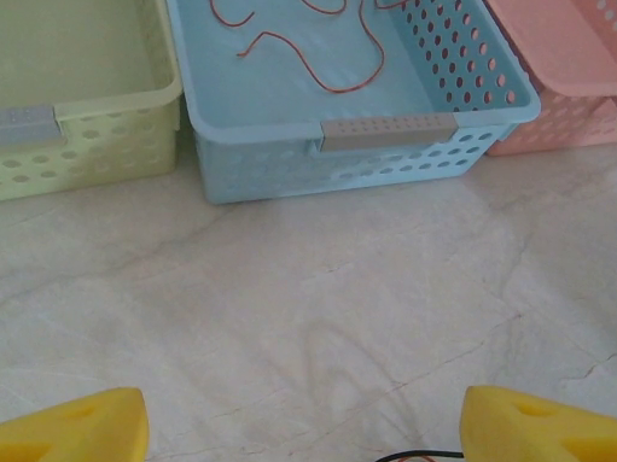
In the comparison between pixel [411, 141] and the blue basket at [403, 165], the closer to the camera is pixel [411, 141].
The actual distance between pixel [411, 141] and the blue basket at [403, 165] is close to 5.1 cm.
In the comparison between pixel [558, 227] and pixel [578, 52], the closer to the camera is pixel [558, 227].
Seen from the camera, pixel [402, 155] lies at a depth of 29.8 cm.
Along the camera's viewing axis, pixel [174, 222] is 29.6 cm out.
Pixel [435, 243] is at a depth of 32.6 cm.
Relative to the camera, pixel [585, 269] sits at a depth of 33.9 cm.
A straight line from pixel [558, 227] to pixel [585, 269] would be 3.5 cm long.
